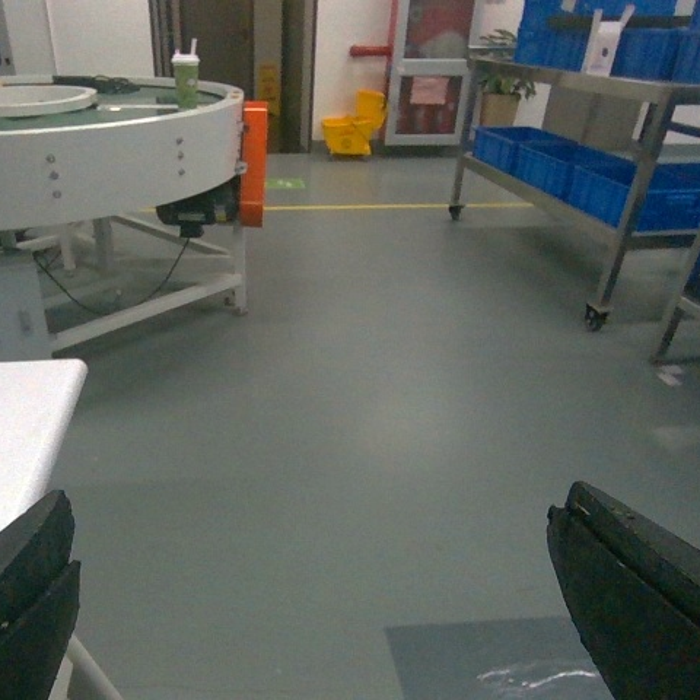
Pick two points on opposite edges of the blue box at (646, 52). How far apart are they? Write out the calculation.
Actual size ~ 23.3 cm
Endpoints: (618, 49), (675, 56)
Apparent size = sqrt((675 - 618)**2 + (56 - 49)**2) = 57 px
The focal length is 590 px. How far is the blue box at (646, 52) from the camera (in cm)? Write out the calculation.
Distance from the camera = focal length * actual size / apparent size = 590 * 23.3 / 57 = 241.2 cm
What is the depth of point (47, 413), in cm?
56.1
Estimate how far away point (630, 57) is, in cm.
241.1
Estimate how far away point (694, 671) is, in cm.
7.4
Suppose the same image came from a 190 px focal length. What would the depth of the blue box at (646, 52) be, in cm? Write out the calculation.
Distance from the camera = focal length * actual size / apparent size = 190 * 23.3 / 57 = 77.7 cm
